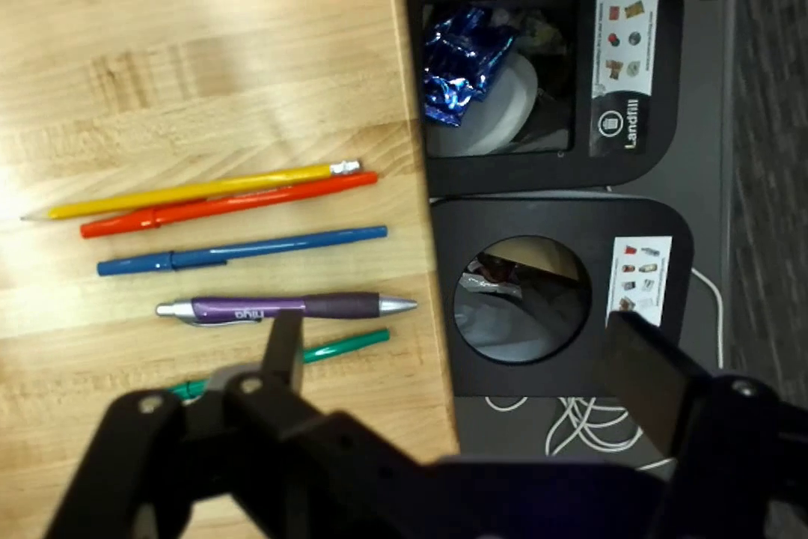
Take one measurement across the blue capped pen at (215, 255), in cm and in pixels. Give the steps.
Physical size ≈ 15.2 cm
Edge pixels: (97, 270), (387, 234)
Size in pixels = √((387 - 97)² + (270 - 234)²) = 292 px
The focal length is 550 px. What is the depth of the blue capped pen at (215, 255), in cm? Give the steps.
Distance = focal length × physical size / size in pixels = 550 × 15.2 / 292 = 28.6 cm
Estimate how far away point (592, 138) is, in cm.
77.4
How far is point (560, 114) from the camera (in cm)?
76.0
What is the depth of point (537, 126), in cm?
75.6
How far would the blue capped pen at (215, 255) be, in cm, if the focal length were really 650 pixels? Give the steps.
Distance = focal length × physical size / size in pixels = 650 × 15.2 / 292 = 33.8 cm
